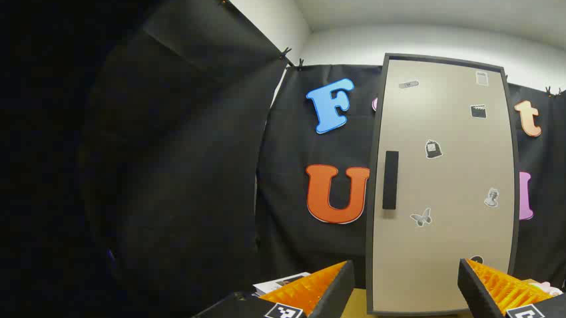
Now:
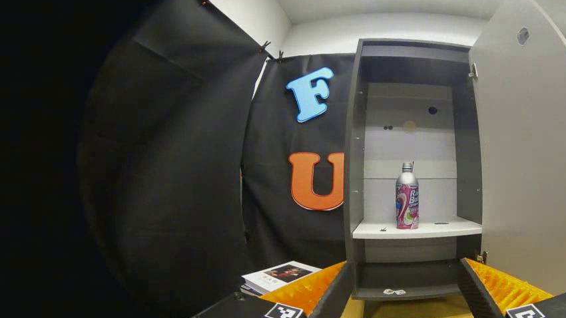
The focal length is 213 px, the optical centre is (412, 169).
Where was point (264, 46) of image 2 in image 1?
[285, 53]
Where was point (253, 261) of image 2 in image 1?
[262, 269]
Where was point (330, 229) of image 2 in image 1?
[346, 243]
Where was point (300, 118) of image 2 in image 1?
[319, 129]
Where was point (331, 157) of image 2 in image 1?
[349, 171]
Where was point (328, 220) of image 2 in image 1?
[344, 234]
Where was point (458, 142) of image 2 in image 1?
hidden
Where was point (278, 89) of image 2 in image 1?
[297, 98]
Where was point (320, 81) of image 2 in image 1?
[341, 92]
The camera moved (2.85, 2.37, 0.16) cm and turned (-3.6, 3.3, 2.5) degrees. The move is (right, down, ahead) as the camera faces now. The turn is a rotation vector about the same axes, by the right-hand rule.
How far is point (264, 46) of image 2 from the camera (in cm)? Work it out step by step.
Match in image 1: (285, 53)
Lens distortion: too large to triangulate
Depth by eye ~ 79.7 cm
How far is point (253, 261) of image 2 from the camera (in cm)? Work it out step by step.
Match in image 1: (262, 269)
Lens distortion: too large to triangulate
Depth by eye ~ 72.3 cm
